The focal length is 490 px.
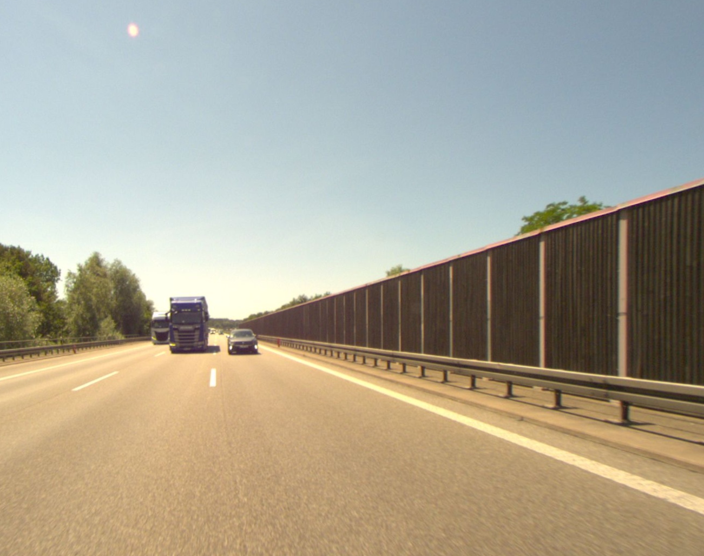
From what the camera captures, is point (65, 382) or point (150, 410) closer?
point (150, 410)

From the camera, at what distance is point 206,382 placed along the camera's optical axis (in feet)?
47.2

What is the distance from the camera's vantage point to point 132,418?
844 centimetres

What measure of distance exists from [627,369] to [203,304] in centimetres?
2750

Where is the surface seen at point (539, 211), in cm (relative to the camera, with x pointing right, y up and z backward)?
(1785, 631, -5838)

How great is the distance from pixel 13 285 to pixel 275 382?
1187 inches

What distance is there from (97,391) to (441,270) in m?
10.7

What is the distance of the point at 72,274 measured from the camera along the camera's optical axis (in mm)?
54403

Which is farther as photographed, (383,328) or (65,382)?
(383,328)

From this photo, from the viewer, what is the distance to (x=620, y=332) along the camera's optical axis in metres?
9.57

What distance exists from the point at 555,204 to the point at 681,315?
5093 cm

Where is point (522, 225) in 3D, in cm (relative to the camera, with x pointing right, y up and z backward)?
(1728, 522, -6139)

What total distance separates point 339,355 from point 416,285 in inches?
267

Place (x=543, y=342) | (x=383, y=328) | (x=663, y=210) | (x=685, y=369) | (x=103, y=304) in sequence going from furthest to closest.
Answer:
(x=103, y=304), (x=383, y=328), (x=543, y=342), (x=663, y=210), (x=685, y=369)

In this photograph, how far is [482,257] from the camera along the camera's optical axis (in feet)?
44.9

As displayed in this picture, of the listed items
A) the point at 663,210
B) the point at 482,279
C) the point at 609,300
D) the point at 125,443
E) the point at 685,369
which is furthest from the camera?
the point at 482,279

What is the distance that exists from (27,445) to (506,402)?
8.56m

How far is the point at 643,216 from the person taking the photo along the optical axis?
9.26m

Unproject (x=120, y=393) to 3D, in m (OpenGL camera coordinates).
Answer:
(-6.18, -3.05, -11.89)

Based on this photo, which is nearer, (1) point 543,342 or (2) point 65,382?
(1) point 543,342

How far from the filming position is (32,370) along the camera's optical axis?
19.2m

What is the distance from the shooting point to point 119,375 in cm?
1676

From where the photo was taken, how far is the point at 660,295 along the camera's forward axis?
8882 millimetres
